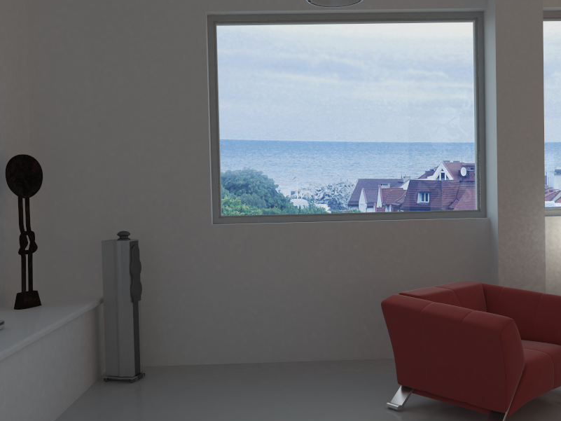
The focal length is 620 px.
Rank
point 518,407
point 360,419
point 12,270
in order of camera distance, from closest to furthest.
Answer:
point 518,407 → point 360,419 → point 12,270

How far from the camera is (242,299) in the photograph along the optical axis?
5342 mm

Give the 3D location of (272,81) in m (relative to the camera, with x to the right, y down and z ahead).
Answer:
(-0.07, -1.12, 5.43)

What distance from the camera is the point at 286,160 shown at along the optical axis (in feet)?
17.8

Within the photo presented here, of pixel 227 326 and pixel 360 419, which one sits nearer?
pixel 360 419

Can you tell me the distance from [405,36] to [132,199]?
275 centimetres

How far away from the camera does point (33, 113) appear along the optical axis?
17.5ft

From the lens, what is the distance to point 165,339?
17.6 feet

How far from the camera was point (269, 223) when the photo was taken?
538 centimetres

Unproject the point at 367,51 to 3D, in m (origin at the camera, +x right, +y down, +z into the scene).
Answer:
(0.76, -1.39, 5.41)

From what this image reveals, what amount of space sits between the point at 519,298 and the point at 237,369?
7.60ft

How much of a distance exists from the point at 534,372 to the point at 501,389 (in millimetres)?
299

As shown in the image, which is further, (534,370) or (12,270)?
(12,270)

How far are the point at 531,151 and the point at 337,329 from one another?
2218 mm

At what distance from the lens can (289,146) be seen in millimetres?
5436

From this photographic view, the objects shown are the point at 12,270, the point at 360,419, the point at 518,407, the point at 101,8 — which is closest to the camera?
the point at 518,407

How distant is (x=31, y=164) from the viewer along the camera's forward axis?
4.71m

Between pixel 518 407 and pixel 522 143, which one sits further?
pixel 522 143

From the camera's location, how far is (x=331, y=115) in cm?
543

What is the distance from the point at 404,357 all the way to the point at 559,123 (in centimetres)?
273

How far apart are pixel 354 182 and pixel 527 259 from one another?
5.23 feet

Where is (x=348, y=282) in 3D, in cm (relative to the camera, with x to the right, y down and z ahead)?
(59, 62, 533)

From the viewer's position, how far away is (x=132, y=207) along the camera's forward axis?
17.5 ft
